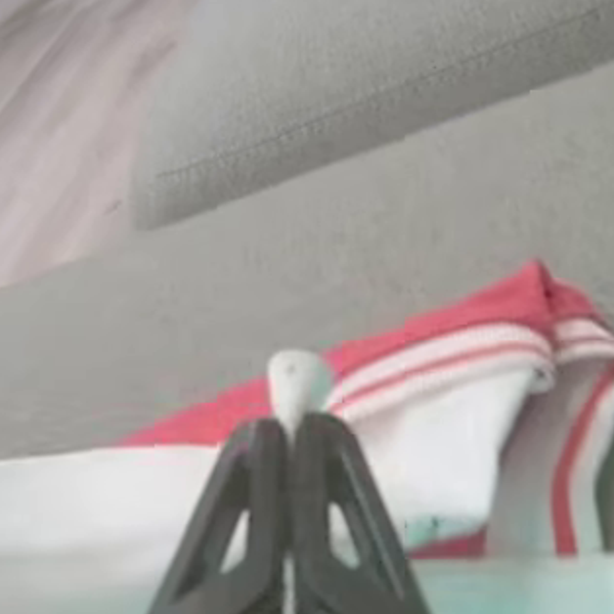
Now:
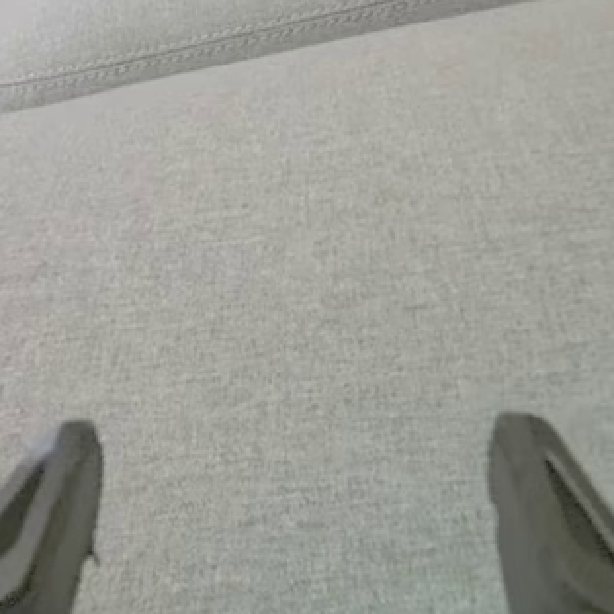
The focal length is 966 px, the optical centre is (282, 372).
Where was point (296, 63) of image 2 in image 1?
[466, 150]
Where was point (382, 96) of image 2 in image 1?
[575, 203]
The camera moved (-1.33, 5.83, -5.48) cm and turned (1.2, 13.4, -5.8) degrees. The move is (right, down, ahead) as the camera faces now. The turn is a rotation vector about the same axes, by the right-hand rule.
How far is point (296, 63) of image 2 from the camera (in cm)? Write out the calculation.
Same point in image 1: (466, 150)
Lens distortion: small
Without the rotation = (466, 150) rotated by (-1.2, -13.4, 5.8) degrees = (258, 183)
Disparity in y = 183 - 63 = 120 px
Pixels from centre = 183 - 372 = -189 px
Depth = (focal length * move down - pixels from centre * move ahead) / disparity = (966 * 5.83 - (-189) * (-5.48)) / 120 = (5631.78 - 1035.72) / 120 = 4596.06 / 120 = 38.3 cm
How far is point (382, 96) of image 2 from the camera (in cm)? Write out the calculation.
Same point in image 1: (575, 203)
Lens distortion: small
Without the rotation = (575, 203) rotated by (-1.2, -13.4, 5.8) degrees = (354, 249)
Disparity in y = 249 - 96 = 153 px
Pixels from centre = 249 - 372 = -123 px
Depth = (focal length * move down - pixels from centre * move ahead) / disparity = (966 * 5.83 - (-123) * (-5.48)) / 153 = (5631.78 - 674.04) / 153 = 4957.74 / 153 = 32.4 cm
